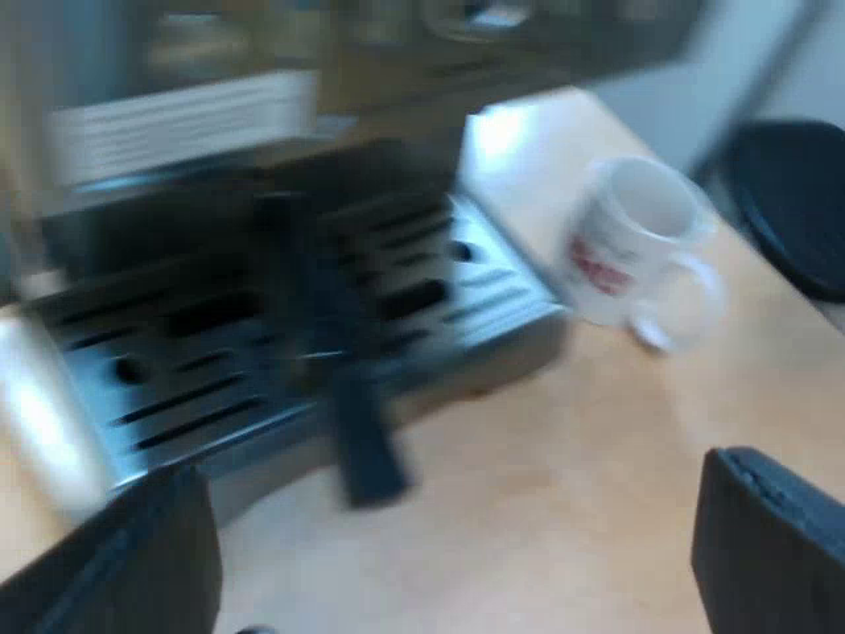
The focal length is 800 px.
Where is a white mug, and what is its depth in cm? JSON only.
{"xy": [647, 217], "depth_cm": 58.2}
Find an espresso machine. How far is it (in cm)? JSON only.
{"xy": [206, 346], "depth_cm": 40.5}
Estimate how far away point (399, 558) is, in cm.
42.8
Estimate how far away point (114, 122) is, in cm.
20.5
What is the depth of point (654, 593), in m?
0.463
